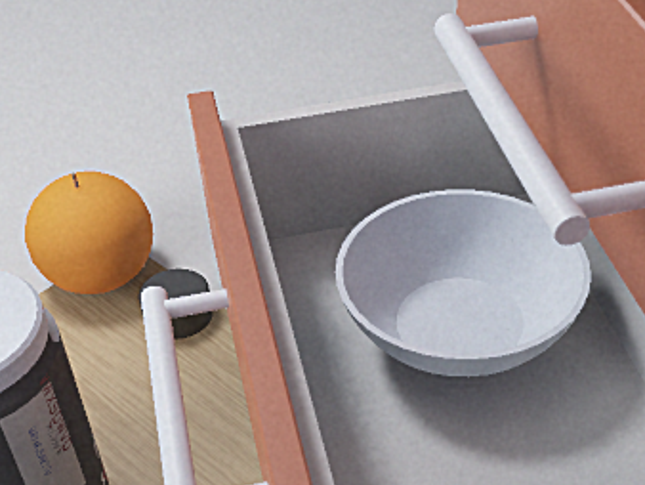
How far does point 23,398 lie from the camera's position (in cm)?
46.6

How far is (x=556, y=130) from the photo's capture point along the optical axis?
0.391 metres

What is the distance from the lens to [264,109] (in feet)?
2.811

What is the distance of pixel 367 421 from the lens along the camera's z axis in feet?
1.464

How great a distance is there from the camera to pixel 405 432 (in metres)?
0.440

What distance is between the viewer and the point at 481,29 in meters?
0.390

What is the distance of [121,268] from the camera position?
66.7 cm
